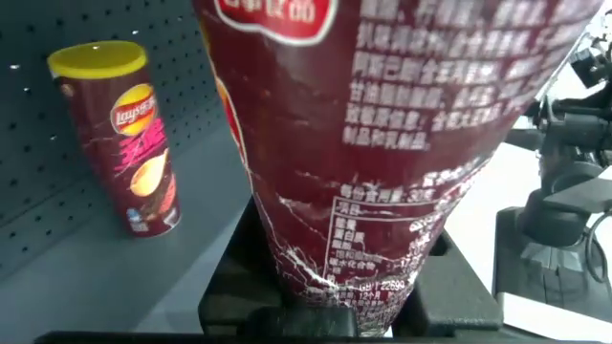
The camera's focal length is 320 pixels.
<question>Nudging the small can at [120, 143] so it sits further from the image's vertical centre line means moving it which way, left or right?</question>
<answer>left</answer>
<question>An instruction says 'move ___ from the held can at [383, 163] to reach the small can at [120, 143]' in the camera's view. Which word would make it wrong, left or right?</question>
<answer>right</answer>
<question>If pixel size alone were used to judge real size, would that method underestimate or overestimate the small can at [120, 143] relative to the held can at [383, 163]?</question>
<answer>underestimate</answer>
